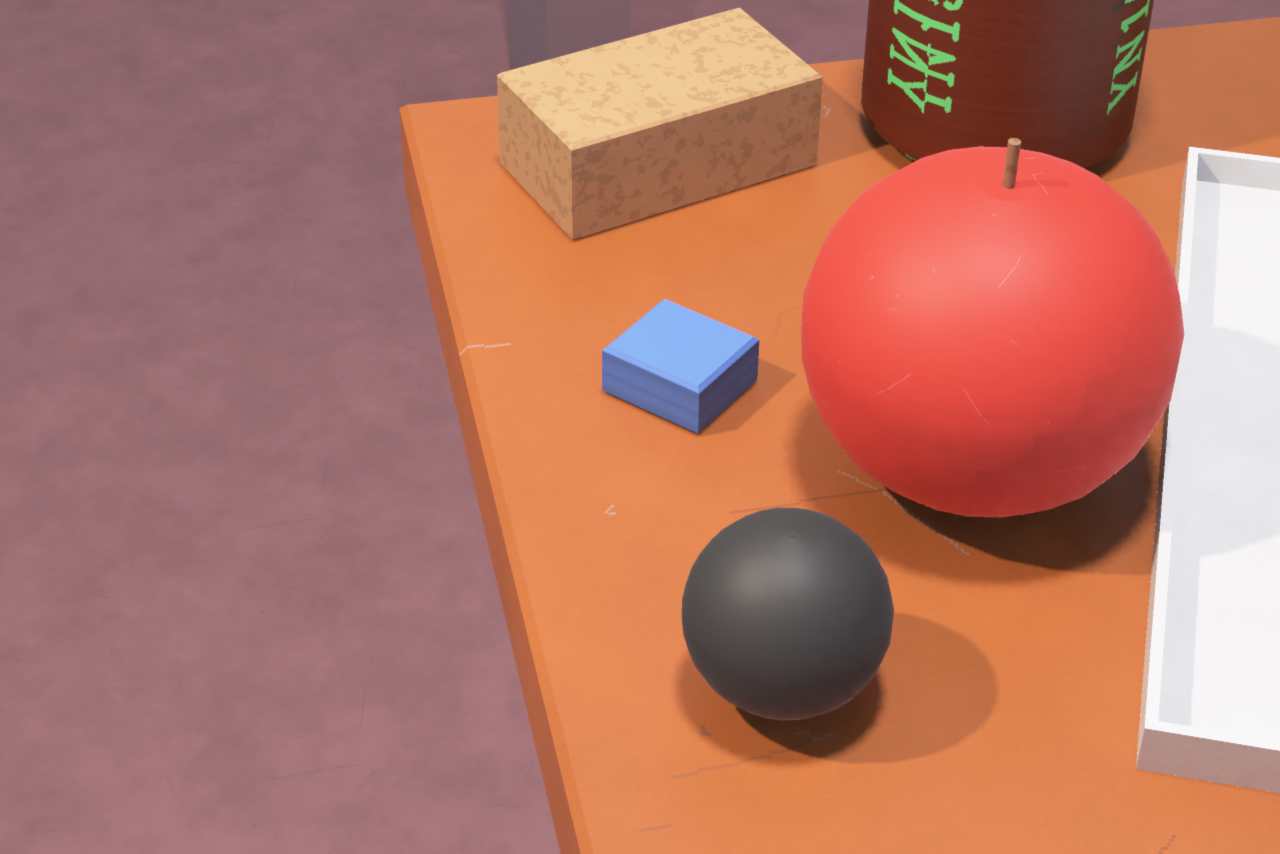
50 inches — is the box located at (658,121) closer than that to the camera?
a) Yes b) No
a) Yes

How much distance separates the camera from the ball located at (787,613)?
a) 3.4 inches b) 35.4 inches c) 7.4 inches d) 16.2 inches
d) 16.2 inches

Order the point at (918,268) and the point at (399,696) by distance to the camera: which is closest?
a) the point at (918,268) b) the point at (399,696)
a) the point at (918,268)

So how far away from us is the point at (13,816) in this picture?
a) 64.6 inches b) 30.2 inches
a) 64.6 inches

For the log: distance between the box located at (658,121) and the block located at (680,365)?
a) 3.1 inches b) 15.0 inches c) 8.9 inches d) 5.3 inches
a) 3.1 inches

